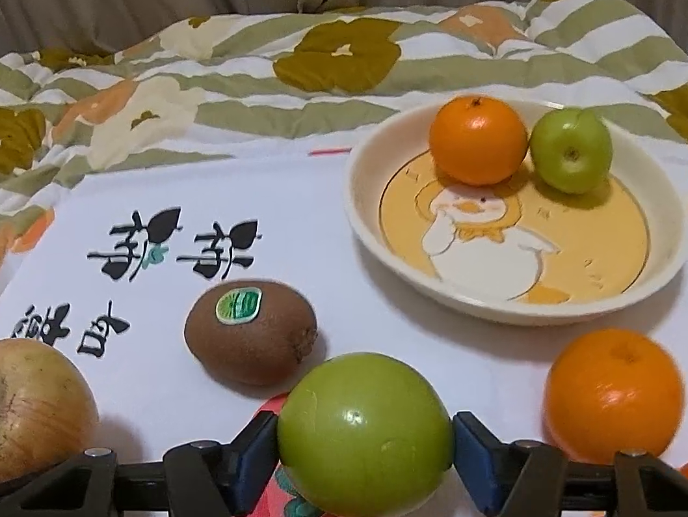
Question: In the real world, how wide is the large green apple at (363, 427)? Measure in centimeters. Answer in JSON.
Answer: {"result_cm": 4.6}

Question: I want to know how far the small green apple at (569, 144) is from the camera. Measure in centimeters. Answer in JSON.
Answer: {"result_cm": 25.3}

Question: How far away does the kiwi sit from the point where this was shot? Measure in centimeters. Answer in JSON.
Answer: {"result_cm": 20.1}

